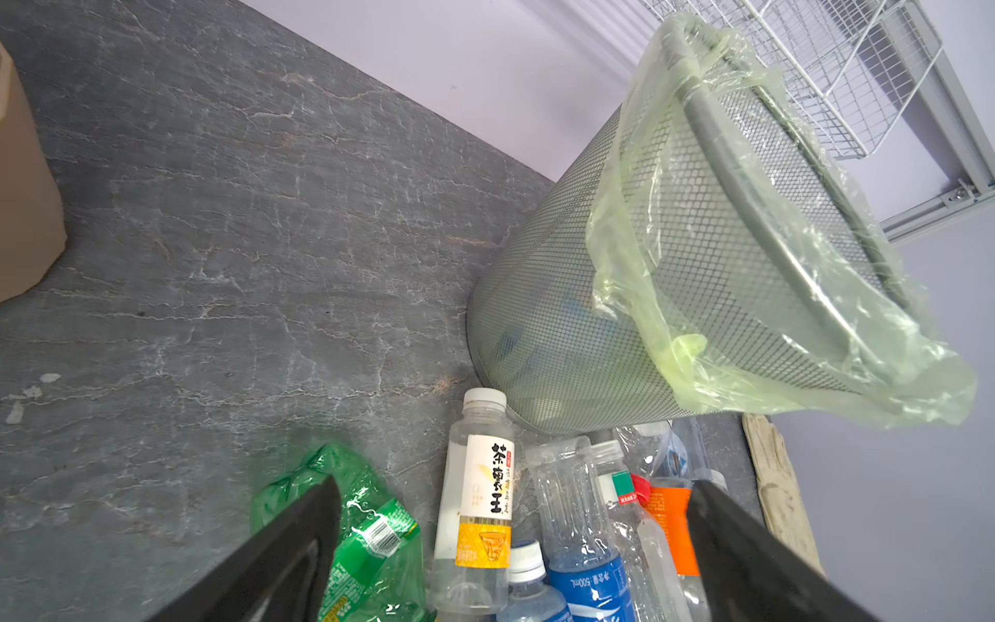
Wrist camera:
> pointing at the bin located at (672, 270): required horizontal and vertical move
A: 89 mm to the right; 22 mm down B: 89 mm to the right; 22 mm up C: 89 mm to the left; 22 mm down D: 89 mm to the left; 22 mm up
B: 89 mm to the right; 22 mm up
> image from the wrist: is it up or down to get on the green bottle located at (377, 538)
A: down B: up
A: down
> Give the lateral move that would center the gripper on the green bottle located at (377, 538).
A: 88 mm to the left B: 88 mm to the right
A: 88 mm to the left
> Tell the distance of the fingers tips to the yellow-labelled bottle located at (480, 500).
A: 194 mm B: 126 mm
A: 194 mm
> How much more must the gripper move forward for its fingers to be level with the bin located at (672, 270)?
A: 106 mm B: 25 mm C: 52 mm
A: 106 mm
> Ignoring left-right and up-down, how far ahead of the fingers along the approach axis is the green bottle located at (377, 538)?
A: 45 mm B: 93 mm C: 192 mm
B: 93 mm
